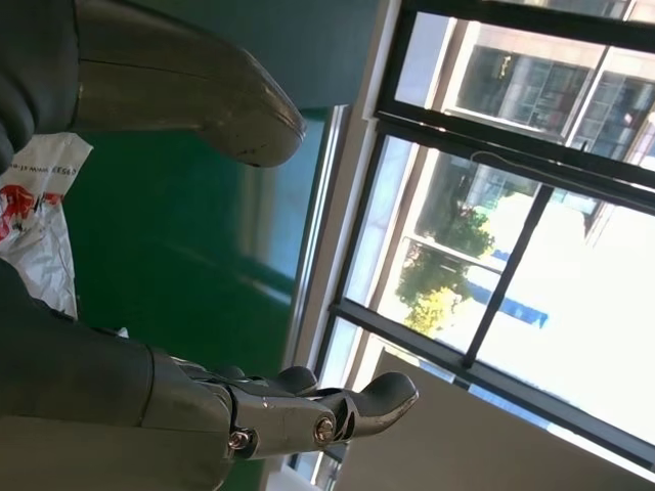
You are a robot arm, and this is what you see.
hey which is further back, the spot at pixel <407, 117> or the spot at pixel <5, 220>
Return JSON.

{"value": "spot at pixel <407, 117>"}

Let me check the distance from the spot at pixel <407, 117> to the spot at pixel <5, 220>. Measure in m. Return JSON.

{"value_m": 2.11}

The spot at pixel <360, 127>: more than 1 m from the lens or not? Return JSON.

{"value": true}

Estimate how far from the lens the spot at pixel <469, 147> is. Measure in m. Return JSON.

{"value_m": 2.14}

